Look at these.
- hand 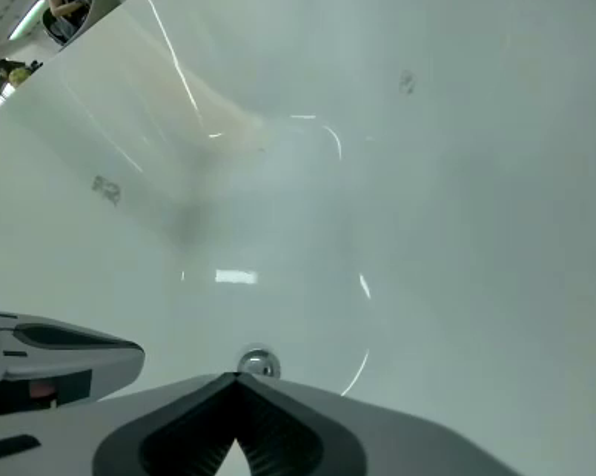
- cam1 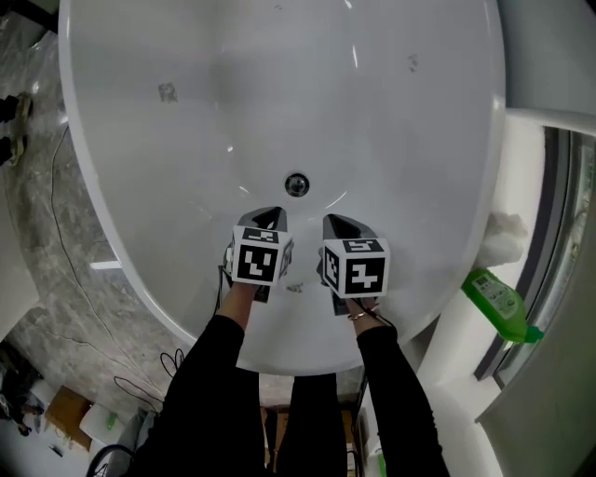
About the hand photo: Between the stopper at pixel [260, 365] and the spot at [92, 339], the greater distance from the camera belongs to the stopper at pixel [260, 365].
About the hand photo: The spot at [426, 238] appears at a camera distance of 33.3 cm.
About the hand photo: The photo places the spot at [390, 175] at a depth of 40.0 cm.
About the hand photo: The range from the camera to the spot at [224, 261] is 40.6 cm.
